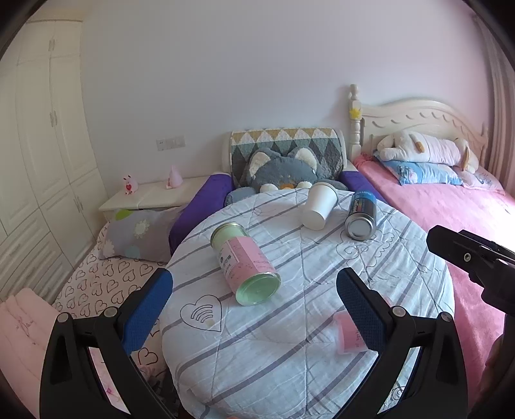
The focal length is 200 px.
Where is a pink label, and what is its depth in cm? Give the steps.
Location: (242, 259)
Opposite edges: (222, 271), (261, 251)
Size in the image = sqrt((261 - 222)^2 + (271 - 251)^2) = 44 px
Actual size ≈ 6.3 cm
Depth = focal length * actual size / size in the image = 200 * 6.3 / 44 = 28.6 cm
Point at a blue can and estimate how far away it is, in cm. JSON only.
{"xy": [360, 223], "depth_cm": 33.5}
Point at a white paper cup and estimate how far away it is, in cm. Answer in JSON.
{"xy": [322, 195], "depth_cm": 40.9}
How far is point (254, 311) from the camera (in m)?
0.256
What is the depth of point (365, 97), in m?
1.012
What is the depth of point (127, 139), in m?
1.362
